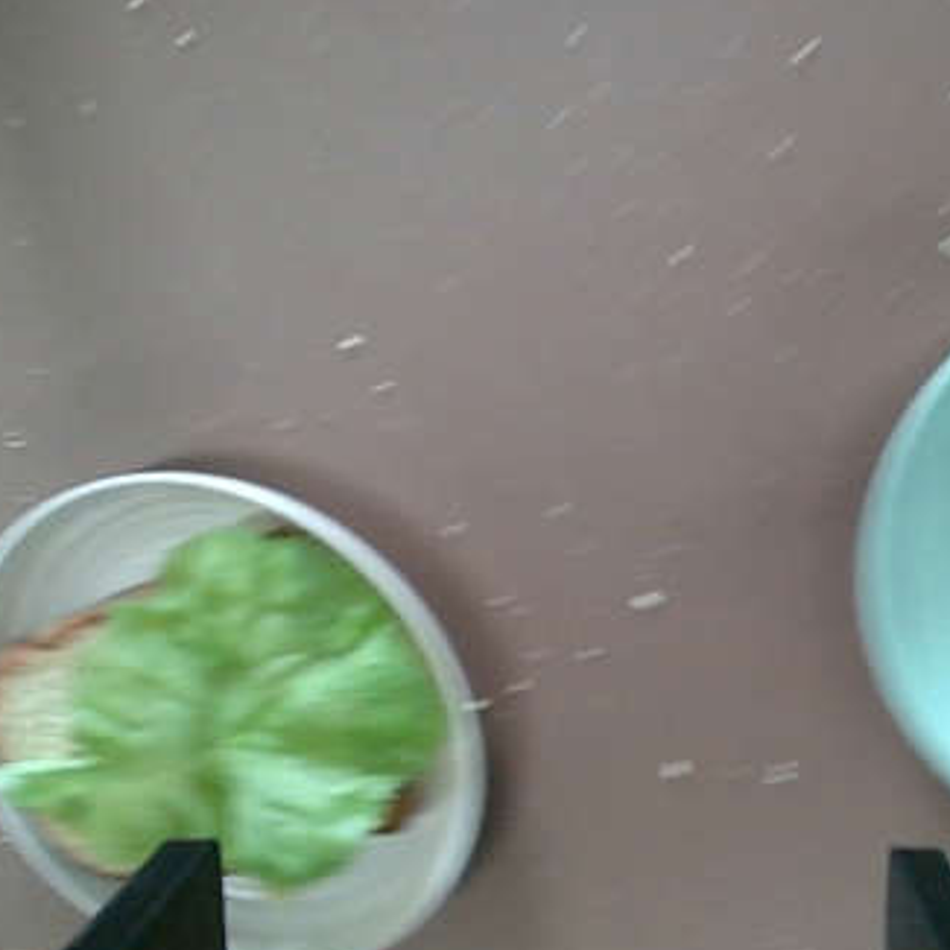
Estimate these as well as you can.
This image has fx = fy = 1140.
Input: How broad is the lettuce? Give it in centimeters. Roughly is fine.
Output: 12 cm
Input: What distance is the lettuce from the camera at? Give it in centimeters. Roughly is fine.
Output: 40 cm
